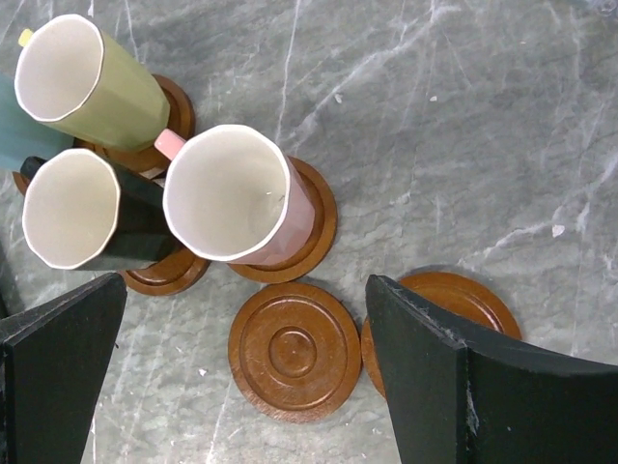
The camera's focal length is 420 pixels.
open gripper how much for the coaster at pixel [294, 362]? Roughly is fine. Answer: approx. 4 inches
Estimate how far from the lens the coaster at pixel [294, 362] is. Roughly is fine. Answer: approx. 13 inches
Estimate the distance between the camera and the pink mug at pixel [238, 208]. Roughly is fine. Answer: approx. 13 inches
